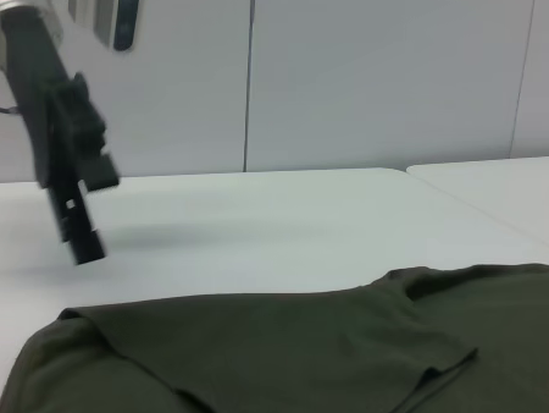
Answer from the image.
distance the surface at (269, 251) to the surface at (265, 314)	5.8 in
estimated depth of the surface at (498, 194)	34.0 in
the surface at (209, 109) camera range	34.3 in
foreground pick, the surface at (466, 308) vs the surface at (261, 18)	the surface at (466, 308)
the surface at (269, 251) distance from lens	26.0 in
